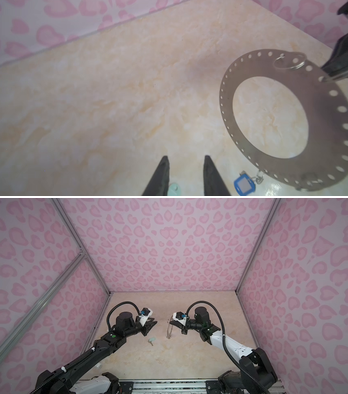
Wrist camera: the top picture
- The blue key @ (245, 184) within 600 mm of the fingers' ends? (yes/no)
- yes
